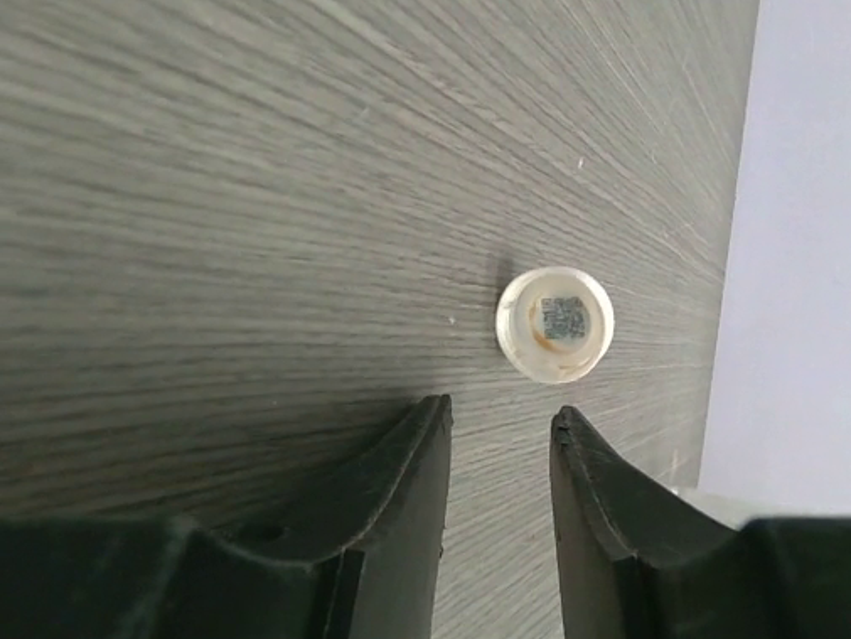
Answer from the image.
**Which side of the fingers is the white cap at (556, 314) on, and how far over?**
0.013 meters right

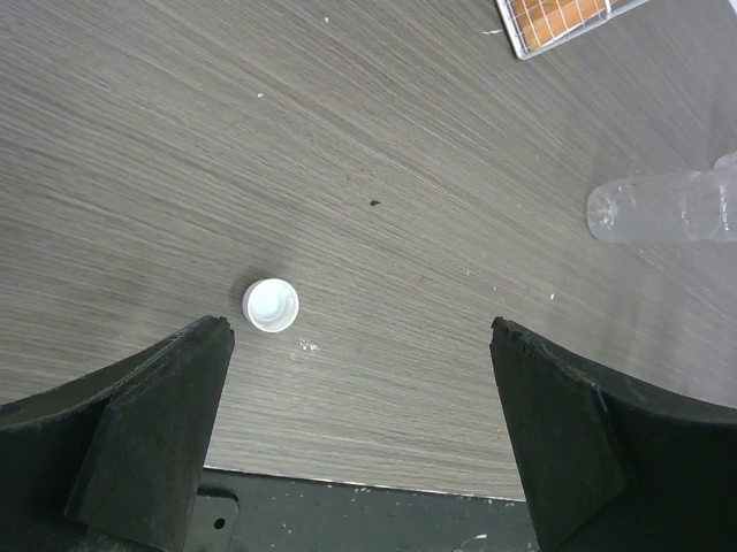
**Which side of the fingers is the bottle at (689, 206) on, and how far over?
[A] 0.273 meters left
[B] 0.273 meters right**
[B]

